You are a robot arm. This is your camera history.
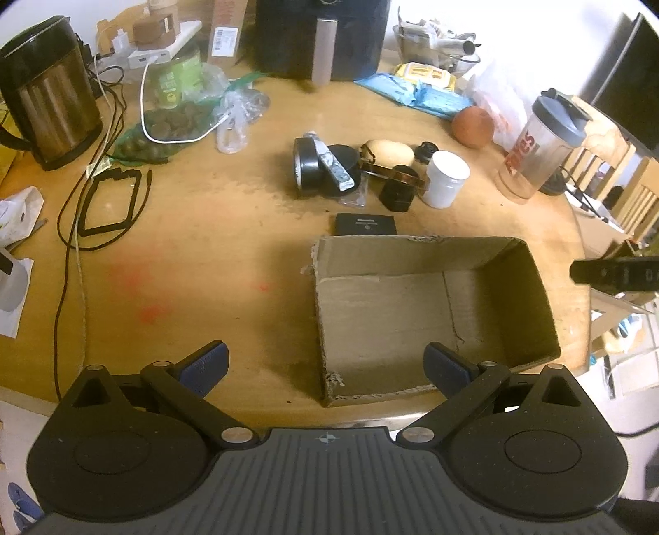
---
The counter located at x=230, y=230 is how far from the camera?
The counter located at x=230, y=230 sits about 336 mm away.
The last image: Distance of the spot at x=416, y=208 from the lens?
It's 385 mm away.
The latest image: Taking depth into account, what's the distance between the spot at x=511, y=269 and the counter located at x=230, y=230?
It's about 325 mm.
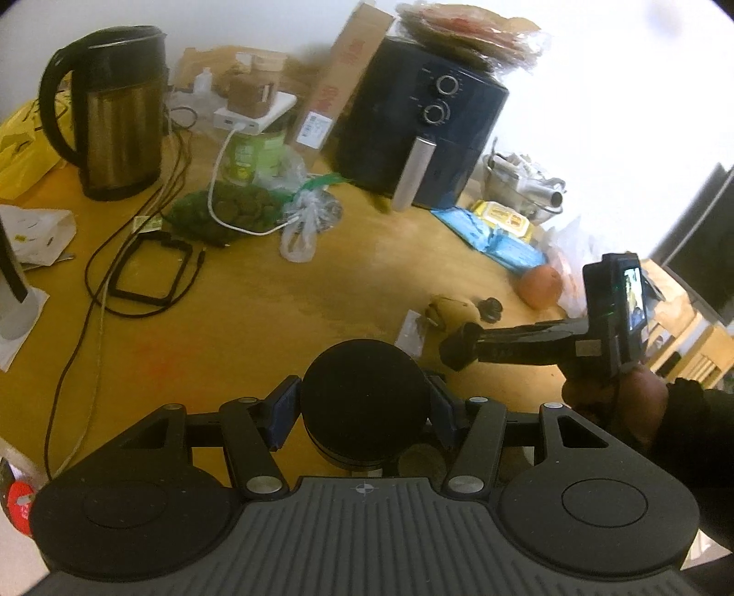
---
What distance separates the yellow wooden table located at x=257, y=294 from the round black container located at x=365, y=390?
Roughly 291 mm in a straight line.
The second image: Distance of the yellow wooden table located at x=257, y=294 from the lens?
It's 390 mm away.
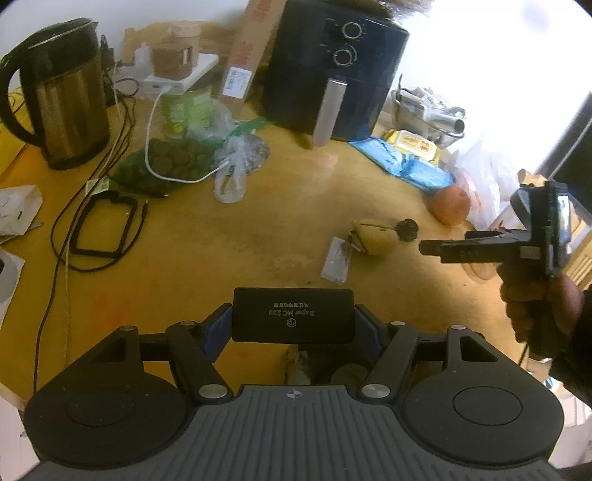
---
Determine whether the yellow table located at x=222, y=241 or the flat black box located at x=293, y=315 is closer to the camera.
Should be the flat black box.
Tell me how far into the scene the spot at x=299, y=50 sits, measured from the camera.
The spot at x=299, y=50 sits about 397 mm away.
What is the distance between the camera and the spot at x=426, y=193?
Somewhere near 526 mm.
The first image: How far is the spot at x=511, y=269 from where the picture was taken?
The depth is 303 mm.
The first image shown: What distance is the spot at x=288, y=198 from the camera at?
367 mm from the camera.
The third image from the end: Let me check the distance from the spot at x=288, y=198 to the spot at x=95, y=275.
roughly 258 mm
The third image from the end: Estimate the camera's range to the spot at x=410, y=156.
About 378 mm.
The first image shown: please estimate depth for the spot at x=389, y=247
It's roughly 277 mm from the lens.
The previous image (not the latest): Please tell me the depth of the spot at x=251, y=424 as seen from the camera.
Somewhere near 87 mm.
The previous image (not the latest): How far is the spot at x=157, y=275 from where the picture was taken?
The camera is 358 mm from the spot at x=157, y=275.
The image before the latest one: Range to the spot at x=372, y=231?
About 538 mm.
